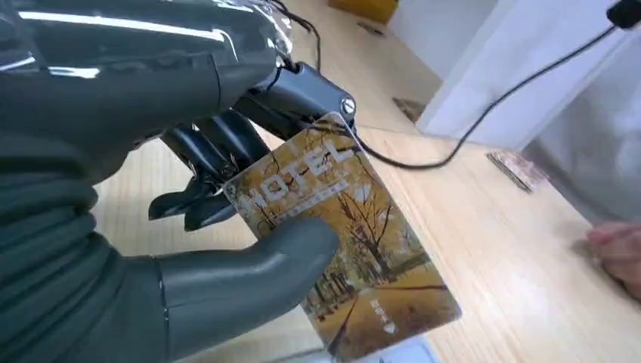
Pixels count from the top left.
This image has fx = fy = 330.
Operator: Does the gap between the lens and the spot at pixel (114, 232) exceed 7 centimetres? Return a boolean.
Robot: true
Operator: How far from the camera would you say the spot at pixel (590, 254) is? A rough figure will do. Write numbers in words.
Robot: thirty-five centimetres
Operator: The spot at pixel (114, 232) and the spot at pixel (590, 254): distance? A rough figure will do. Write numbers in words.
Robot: forty-four centimetres
